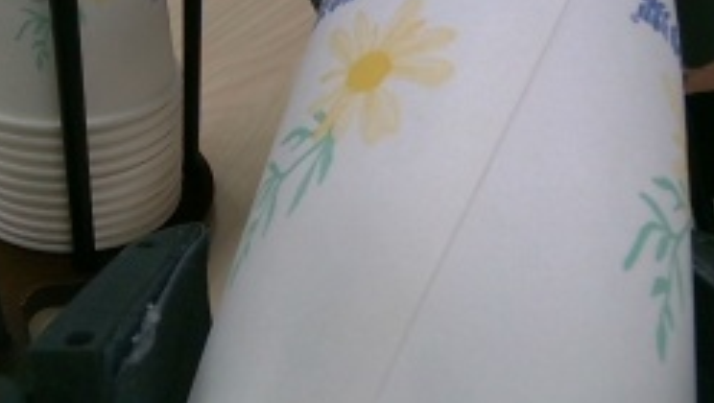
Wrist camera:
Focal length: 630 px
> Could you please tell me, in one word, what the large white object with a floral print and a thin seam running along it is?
Cup
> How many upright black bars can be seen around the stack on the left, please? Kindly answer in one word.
Two
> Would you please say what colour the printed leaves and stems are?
Soft bluish green
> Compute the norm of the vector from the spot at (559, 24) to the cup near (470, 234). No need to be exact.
26 millimeters
